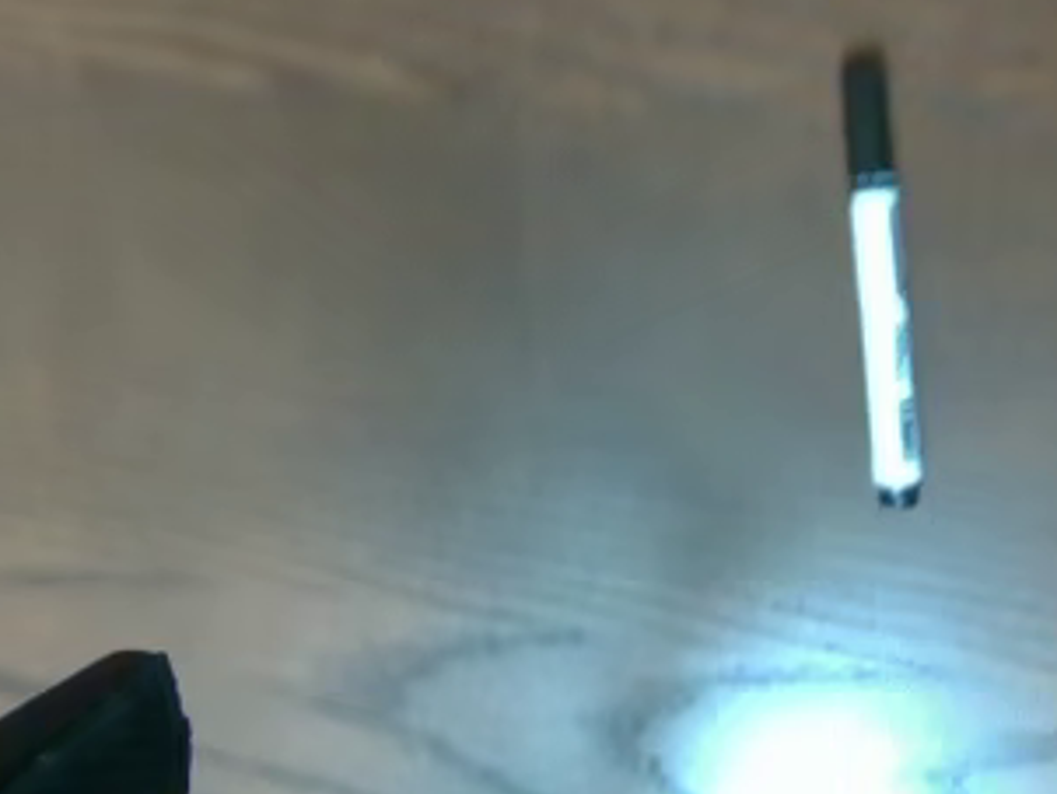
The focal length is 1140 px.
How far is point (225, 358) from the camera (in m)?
0.411
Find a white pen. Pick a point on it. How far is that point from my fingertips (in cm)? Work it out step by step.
Where the fingertips would meet: at (601, 717), depth ~ 9.5 cm
White pen: at (873, 208), depth ~ 36.4 cm
Forward = object depth - fingertip depth = 36.4 - 9.5 = 26.9 cm
Right of the fingertips ~ 8.4 cm
Down from the fingertips ~ -6.8 cm
Distance = sqrt(forward**2 + right**2 + down**2) = sqrt(26.9**2 + 8.4**2 + (-6.8)**2) = 29.0 cm
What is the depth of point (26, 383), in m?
0.426
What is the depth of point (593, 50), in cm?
37.6
